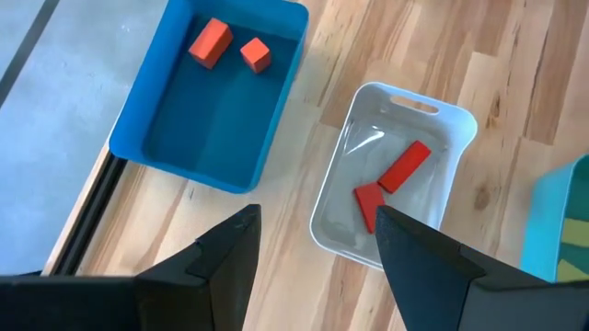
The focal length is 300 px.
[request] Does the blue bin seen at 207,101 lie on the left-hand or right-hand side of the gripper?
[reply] Left
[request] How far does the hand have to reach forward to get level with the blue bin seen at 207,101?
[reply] 33.7 centimetres
